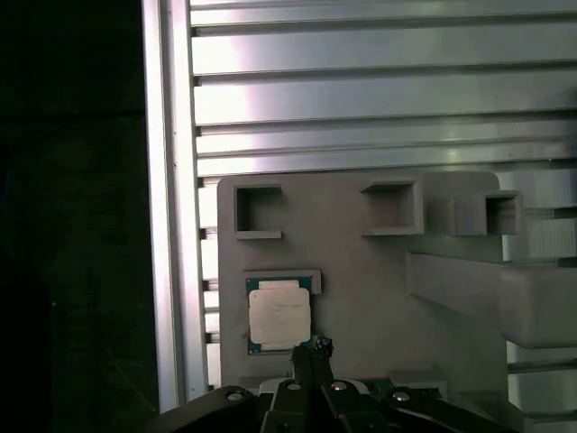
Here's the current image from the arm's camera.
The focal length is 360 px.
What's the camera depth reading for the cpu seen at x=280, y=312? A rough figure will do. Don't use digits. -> Twenty-five centimetres
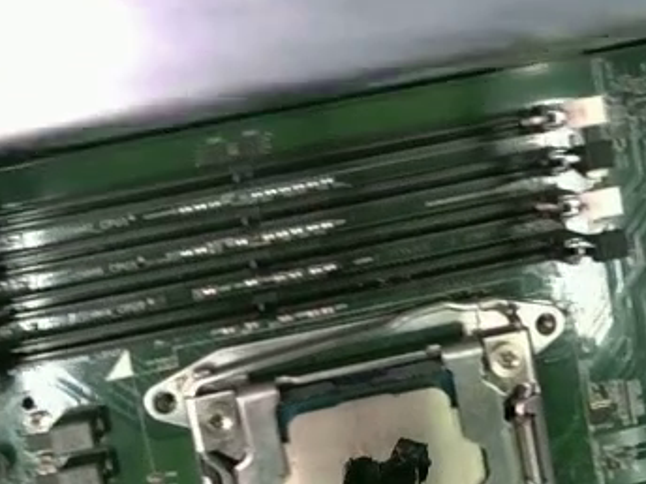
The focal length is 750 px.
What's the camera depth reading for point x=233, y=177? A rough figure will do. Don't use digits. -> Eighteen centimetres
